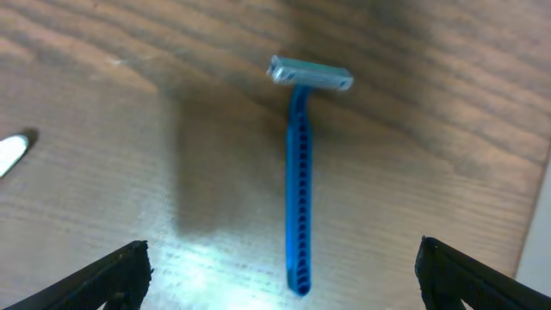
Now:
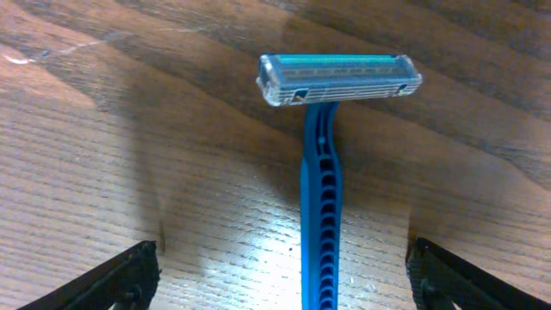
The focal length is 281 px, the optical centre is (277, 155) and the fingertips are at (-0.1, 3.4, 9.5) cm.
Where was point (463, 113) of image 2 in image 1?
[378, 105]
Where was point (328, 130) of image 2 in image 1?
[304, 108]
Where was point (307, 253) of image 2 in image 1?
[290, 194]
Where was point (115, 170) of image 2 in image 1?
[164, 135]
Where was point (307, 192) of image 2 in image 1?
[291, 145]
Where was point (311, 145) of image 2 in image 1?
[293, 116]
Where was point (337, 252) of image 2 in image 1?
[308, 197]
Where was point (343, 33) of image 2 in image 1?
[311, 58]
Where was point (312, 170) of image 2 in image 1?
[294, 131]
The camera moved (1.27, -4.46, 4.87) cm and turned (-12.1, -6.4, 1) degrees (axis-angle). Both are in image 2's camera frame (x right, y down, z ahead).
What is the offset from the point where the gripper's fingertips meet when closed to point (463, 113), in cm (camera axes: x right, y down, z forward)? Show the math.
Match in image 1: (378, 105)
Lens distortion: small
Corrected for the turn = (378, 105) rotated by (12.1, 6.4, -1) degrees = (422, 34)
Disparity in y = 34 - 113 = -79 px
Pixels from centre = 34 - 155 = -121 px
Depth = (focal length * move down - pixels from centre * move ahead) / disparity = (281 * (-4.46) - (-121) * 4.87) / (-79) = (-1253.26 - (-589.27)) / (-79) = -663.99 / (-79) = 8.4 cm
Right of the camera = (x - centre x) * depth / focal length = (463 - 277) * 8.4 / 281 = 5.6 cm
Down from the camera = (y - centre y) * depth / focal length = (113 - 155) * 8.4 / 281 = -1.3 cm
From the fingertips = (right, down, depth) - fingertips = (5.6, -1.3, 8.4) - (-0.1, 3.4, 9.5) = (5.7, -4.7, -1.1) cm
Between the fingers? no
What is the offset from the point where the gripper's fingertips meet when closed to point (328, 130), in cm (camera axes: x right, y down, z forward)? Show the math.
Match in image 1: (304, 108)
Lens distortion: small
Corrected for the turn = (304, 108) rotated by (12.1, 6.4, -1) degrees = (338, 41)
Disparity in y = 41 - 130 = -89 px
Pixels from centre = 41 - 155 = -114 px
Depth = (focal length * move down - pixels from centre * move ahead) / disparity = (281 * (-4.46) - (-114) * 4.87) / (-89) = (-1253.26 - (-555.18)) / (-89) = -698.08 / (-89) = 7.8 cm
Right of the camera = (x - centre x) * depth / focal length = (328 - 277) * 7.8 / 281 = 1.4 cm
Down from the camera = (y - centre y) * depth / focal length = (130 - 155) * 7.8 / 281 = -0.7 cm
From the fingertips = (right, down, depth) - fingertips = (1.4, -0.7, 7.8) - (-0.1, 3.4, 9.5) = (1.5, -4.1, -1.7) cm
Between the fingers? no
